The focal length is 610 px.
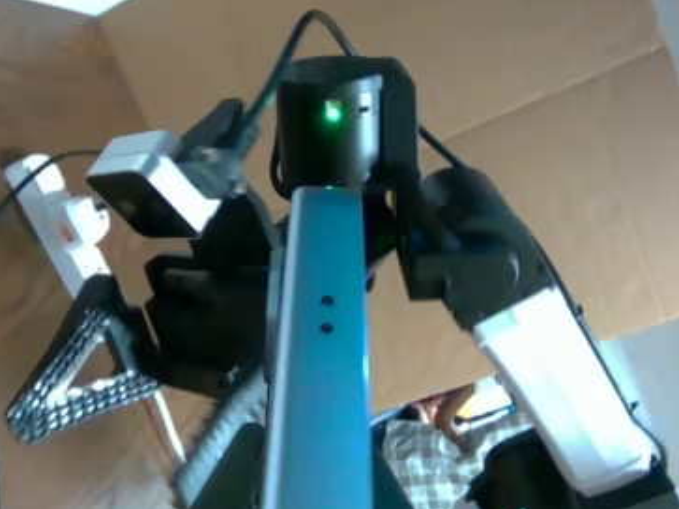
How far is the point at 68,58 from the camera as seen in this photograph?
2.671 ft

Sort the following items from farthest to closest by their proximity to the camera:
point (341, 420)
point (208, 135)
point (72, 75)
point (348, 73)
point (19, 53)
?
point (72, 75) > point (19, 53) > point (348, 73) > point (208, 135) > point (341, 420)

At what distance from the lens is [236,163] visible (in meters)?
0.243

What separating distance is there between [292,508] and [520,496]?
0.403 metres

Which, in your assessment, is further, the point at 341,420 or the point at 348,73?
the point at 348,73

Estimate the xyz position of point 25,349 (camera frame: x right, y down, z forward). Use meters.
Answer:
(-0.279, 0.084, 0.521)

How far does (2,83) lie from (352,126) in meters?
0.532

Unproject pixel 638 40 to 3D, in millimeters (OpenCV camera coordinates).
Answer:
(435, -313, 909)

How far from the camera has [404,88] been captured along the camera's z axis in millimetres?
289

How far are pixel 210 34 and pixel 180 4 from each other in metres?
0.067

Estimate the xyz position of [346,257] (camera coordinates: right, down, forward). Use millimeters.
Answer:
(1, 0, 103)

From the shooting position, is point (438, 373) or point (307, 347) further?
point (438, 373)

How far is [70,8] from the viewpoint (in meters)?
0.871

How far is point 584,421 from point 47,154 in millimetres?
604

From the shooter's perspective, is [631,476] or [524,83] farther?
[524,83]

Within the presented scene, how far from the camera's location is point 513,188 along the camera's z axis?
0.980 meters

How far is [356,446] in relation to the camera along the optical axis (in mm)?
77

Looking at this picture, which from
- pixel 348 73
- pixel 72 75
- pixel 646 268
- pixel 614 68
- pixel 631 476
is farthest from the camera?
pixel 646 268

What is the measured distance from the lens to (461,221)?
315mm

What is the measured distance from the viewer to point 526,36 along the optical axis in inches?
36.02

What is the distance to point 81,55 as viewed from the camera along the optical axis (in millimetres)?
856

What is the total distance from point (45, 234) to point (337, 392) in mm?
593

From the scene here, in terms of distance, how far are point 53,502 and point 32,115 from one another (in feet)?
1.400
